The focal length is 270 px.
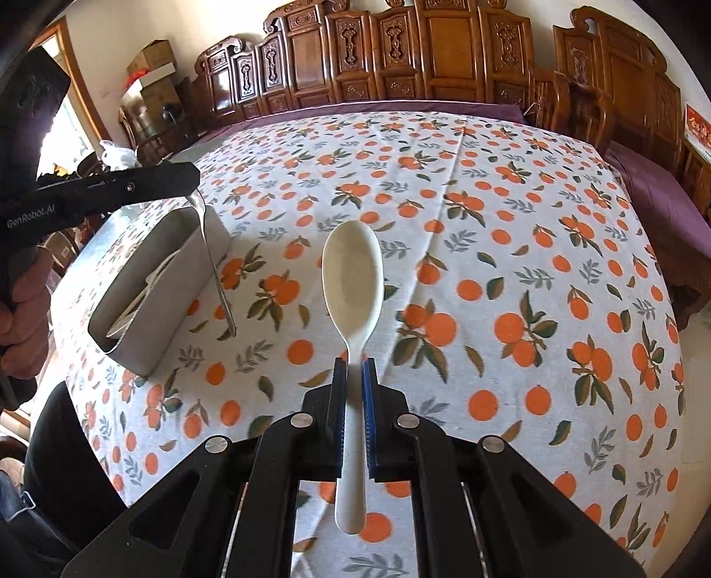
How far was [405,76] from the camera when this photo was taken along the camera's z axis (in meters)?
0.880

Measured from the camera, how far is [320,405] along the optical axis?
0.292 ft

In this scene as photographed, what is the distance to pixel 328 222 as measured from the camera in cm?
29.3

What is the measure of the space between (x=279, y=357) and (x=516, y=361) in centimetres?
17.7

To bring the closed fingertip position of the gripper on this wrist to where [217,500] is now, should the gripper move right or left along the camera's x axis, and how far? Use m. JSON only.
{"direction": "left", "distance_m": 0.035}

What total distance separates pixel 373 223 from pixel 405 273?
0.251 ft

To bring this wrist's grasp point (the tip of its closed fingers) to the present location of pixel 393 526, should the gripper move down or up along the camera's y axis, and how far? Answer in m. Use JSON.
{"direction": "down", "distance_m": 0.098}

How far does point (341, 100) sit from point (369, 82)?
0.177 m

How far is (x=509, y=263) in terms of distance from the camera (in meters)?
0.214

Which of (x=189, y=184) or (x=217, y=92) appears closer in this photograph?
(x=189, y=184)

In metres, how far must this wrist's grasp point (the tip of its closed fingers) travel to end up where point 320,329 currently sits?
0.090

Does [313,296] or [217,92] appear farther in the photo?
[217,92]

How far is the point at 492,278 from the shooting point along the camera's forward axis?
8.24 inches

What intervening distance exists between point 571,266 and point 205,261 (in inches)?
14.92

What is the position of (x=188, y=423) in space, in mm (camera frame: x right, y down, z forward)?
(-139, 104, 182)

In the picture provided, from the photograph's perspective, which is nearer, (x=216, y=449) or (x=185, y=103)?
(x=216, y=449)

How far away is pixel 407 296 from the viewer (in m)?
0.216

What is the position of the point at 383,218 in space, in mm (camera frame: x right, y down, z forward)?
(31, -85, 278)

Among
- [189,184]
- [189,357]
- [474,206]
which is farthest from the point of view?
[474,206]

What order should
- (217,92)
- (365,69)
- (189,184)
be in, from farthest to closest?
(217,92) > (365,69) > (189,184)

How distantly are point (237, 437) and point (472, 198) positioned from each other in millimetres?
325

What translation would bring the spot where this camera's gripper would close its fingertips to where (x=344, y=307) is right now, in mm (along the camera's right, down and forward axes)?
(-6, -33, 9)

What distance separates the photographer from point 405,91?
3.055 ft

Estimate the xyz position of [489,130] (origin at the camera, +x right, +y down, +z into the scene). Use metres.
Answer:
(0.253, -0.315, 0.392)

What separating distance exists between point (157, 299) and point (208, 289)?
0.063 m

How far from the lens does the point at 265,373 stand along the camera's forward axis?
0.200 m

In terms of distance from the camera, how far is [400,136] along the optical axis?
0.412 m
